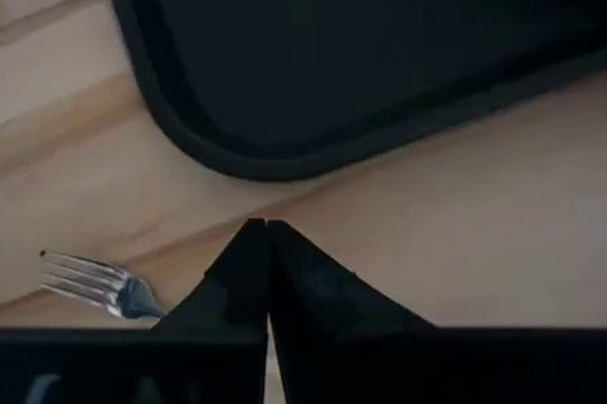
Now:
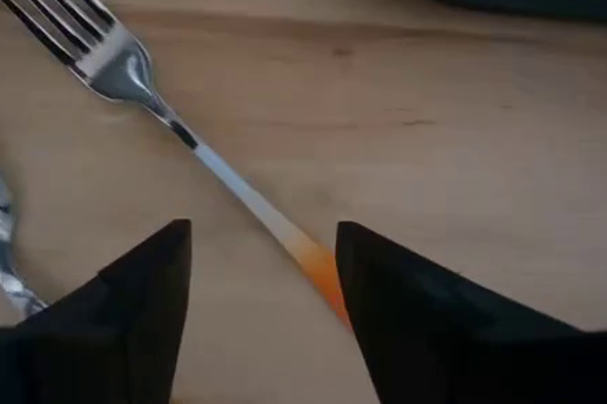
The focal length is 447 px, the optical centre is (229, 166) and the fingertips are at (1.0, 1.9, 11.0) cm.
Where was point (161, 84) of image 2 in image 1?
[161, 297]
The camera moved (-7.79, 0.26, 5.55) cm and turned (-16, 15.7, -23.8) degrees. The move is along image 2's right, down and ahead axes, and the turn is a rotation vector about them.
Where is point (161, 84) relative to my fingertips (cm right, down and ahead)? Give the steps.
Same point in image 1: (161, 297)
Lens distortion: small
With the camera's turn undone = (161, 297) rotated by (16, -15.7, 23.8) degrees = (9, 111)
Shift in x = 9 - 161 = -152 px
Pixels from centre = 9 - 229 = -220 px
Depth = (focal length * move right - pixels from centre * move ahead) / shift = (447 * (-7.79) - (-220) * 5.55) / (-152) = (-3482.13 - (-1221)) / (-152) = -2261.13 / (-152) = 14.9 cm
Right of the camera = (x - centre x) * depth / focal length = (161 - 229) * 14.9 / 447 = -2.3 cm
Down from the camera = (y - centre y) * depth / focal length = (84 - 166) * 14.9 / 447 = -2.7 cm
From the fingertips = (right, down, depth) - fingertips = (-2.3, -2.7, 14.9) - (1.0, 1.9, 11.0) = (-3.3, -4.6, 3.9) cm
Between the fingers? no
